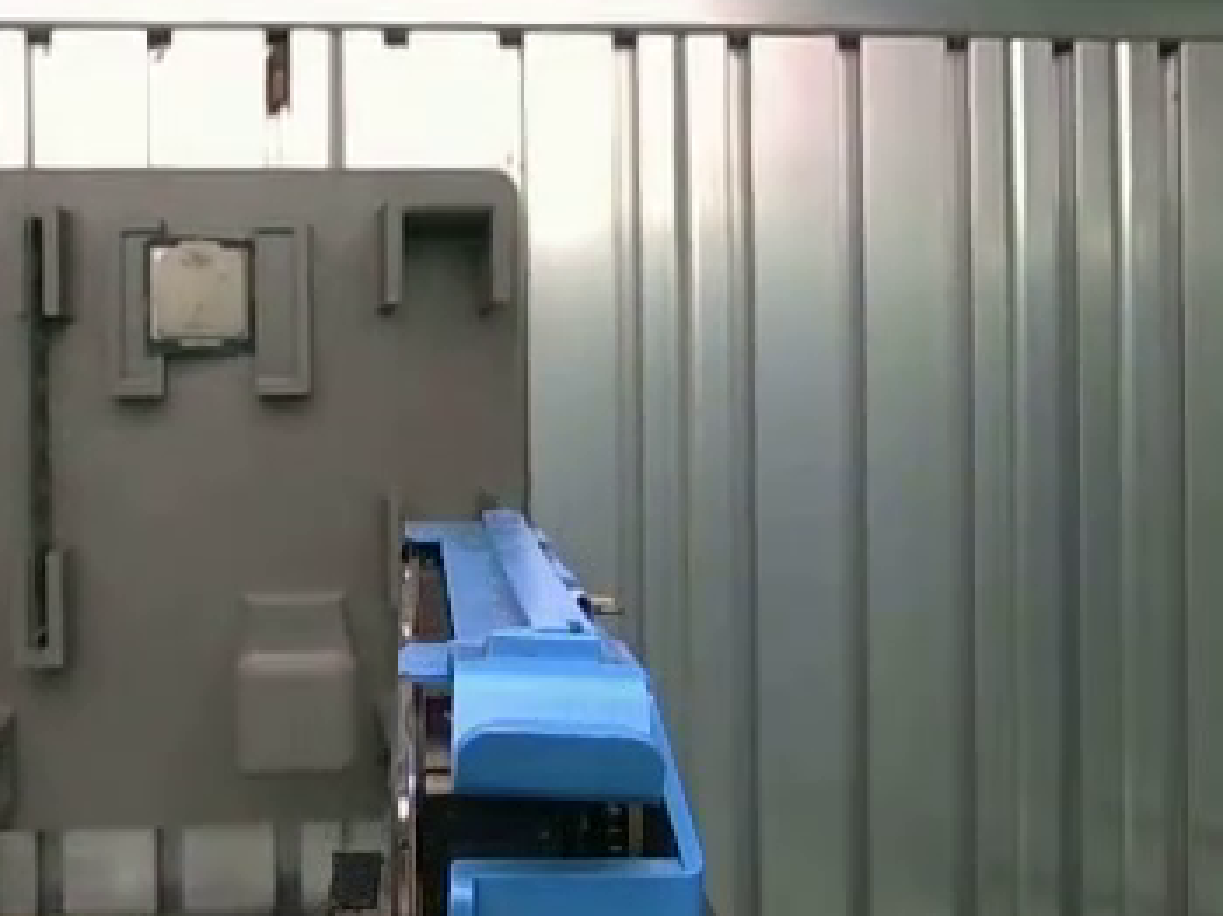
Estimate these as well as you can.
[request] If the two objects were actually the same size, which would look bigger in the image, the processor chip at pixel <200, 295> or the disk?
[reply] the disk
[request] Would pushing the disk to the right, as seen from the camera, move it toward the processor chip at pixel <200, 295>?
[reply] no
[request] A hand reaching in from which edge of the photo is more likely to knock the processor chip at pixel <200, 295>, left or right?
[reply] left
[request] If the gripper ignored the item closer to the image's top edge, which of the disk or the processor chip at pixel <200, 295> would it pick?
[reply] the disk
[request] If the robot turns its camera a little to the right, does the grey fixture plate at pixel <96, 680> move toward the middle of the view?
[reply] no
[request] Were the two exactly the same model, which would appear bigger in this gripper's view, the disk or the processor chip at pixel <200, 295>?
[reply] the disk
